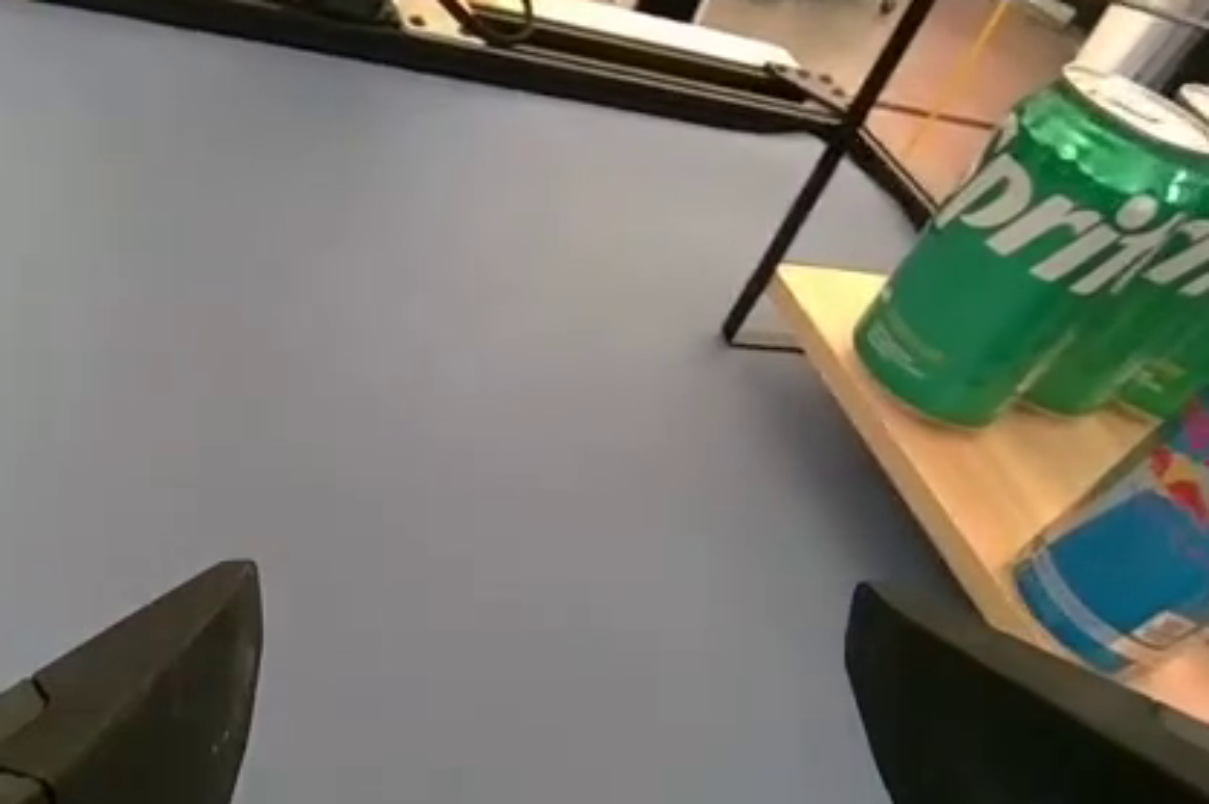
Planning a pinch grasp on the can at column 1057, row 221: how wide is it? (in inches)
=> About 2.2in.
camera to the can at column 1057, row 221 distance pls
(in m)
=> About 0.301m.
